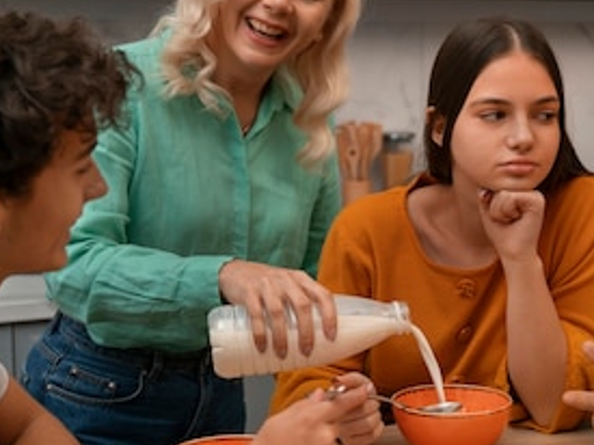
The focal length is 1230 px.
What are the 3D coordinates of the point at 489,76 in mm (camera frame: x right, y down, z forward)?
(240, -182, 1529)

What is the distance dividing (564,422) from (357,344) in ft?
1.05

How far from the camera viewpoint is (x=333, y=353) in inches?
52.5

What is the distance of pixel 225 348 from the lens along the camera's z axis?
1.30 meters

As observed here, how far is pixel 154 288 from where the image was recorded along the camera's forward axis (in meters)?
1.60

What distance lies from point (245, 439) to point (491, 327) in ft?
1.44

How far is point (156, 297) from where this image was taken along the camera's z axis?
1.60 metres

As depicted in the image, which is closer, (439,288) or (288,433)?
(288,433)

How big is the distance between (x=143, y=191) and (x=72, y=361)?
30 cm

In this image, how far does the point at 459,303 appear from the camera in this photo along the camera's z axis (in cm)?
162

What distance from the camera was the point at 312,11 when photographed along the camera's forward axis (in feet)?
5.84

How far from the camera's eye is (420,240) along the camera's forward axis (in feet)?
5.41

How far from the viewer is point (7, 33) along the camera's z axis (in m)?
1.06

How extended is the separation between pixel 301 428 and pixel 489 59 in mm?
590

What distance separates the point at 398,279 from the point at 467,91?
0.27m

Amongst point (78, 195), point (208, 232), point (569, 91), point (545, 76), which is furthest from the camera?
point (569, 91)

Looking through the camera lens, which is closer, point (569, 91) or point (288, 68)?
point (288, 68)

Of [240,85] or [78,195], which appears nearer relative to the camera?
[78,195]

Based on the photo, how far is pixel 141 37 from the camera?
10.4ft

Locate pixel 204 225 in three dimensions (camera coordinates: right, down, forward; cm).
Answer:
(-14, 0, 183)

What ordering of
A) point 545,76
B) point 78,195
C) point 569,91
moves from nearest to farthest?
point 78,195 → point 545,76 → point 569,91

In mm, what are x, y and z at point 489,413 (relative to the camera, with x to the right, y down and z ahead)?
(208, 207, 1327)

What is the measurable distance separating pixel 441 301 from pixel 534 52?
0.35m
